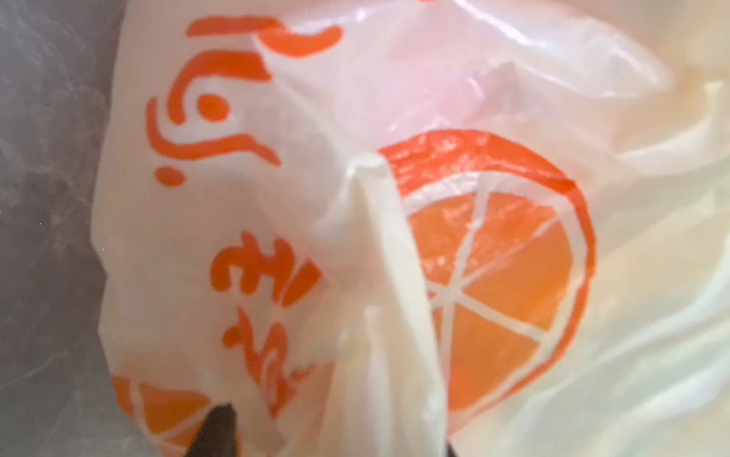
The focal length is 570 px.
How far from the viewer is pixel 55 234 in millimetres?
151

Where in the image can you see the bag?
(373,405)

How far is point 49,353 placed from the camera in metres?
0.153

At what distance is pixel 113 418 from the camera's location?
16.3cm

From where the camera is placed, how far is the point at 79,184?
0.153 metres

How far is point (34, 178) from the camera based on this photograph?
0.147 meters

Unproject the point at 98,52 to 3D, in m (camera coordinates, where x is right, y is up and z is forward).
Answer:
(-0.075, 0.046, 0.151)

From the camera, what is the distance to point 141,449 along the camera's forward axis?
16.8 cm

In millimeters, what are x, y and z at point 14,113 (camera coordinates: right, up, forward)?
(-92, 28, 142)

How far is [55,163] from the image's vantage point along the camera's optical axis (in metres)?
0.149

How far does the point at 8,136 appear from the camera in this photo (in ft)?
0.467
